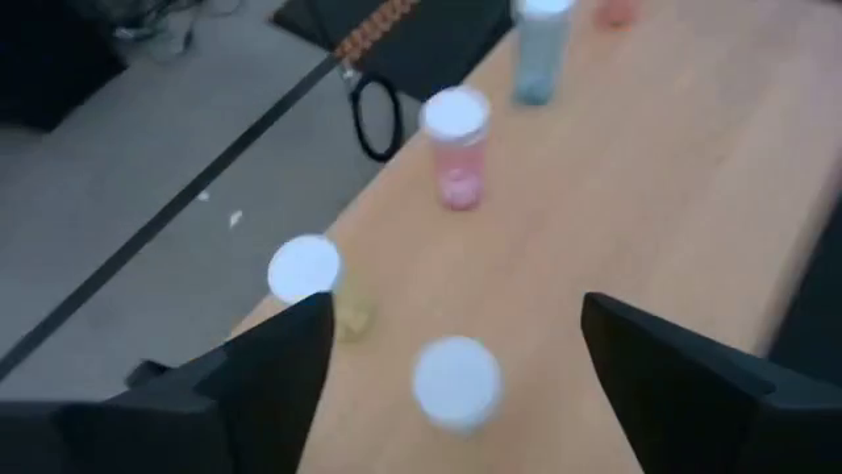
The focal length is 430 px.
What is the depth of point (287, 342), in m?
0.078
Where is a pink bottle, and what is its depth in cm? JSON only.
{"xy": [457, 111], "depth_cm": 17.5}
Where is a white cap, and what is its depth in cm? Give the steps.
Pixel: (305, 265)
Opposite edges: (268, 280), (339, 254)
Span in the image = √((339 - 268)² + (280 - 254)²) = 76 px
Physical span ≈ 2.6 cm
Depth = focal length · physical span / span in the image = 430 · 2.6 / 76 = 14.7 cm
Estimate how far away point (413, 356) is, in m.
0.196
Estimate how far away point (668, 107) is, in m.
0.241
